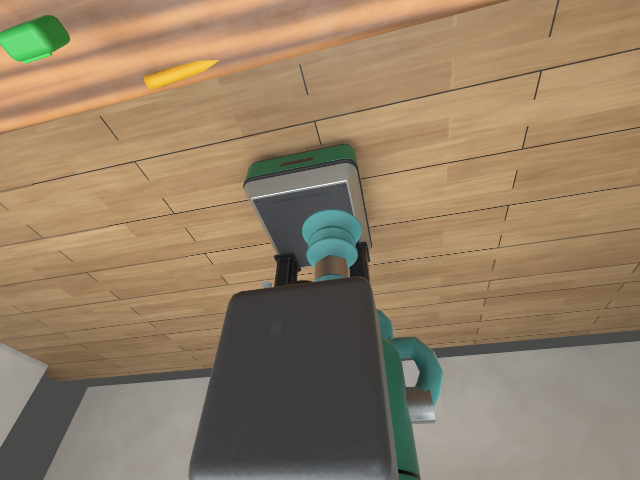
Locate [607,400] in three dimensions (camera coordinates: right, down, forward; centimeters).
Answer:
(222.0, 123.9, 249.2)

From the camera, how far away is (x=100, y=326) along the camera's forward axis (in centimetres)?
262.7

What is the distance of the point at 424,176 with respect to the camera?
1.518 m

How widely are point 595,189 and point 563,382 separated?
189.0cm

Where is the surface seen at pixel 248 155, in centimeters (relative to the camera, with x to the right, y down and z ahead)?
(-32.0, -37.9, 144.7)

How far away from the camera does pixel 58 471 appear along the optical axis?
3.118 metres

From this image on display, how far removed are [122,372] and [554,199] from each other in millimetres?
3981

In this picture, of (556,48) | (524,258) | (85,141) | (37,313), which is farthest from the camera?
(37,313)

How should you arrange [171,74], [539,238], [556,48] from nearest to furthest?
[171,74] → [556,48] → [539,238]

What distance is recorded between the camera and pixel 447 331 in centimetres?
262.2

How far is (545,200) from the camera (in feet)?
5.301

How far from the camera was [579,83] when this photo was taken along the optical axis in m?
1.205

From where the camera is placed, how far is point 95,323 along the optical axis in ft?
8.503

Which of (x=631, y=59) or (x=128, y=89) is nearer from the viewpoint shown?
(x=128, y=89)

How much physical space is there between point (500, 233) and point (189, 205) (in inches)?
66.35

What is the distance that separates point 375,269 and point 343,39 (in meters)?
1.713

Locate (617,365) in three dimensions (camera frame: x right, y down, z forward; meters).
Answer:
(2.423, 1.022, 2.629)

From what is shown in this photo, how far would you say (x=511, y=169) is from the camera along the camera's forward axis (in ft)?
4.871

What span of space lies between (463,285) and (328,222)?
2.262 metres

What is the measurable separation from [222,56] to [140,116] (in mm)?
1105

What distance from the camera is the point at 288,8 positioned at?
0.391m

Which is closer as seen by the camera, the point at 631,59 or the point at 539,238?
the point at 631,59

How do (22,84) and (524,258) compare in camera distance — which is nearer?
(22,84)
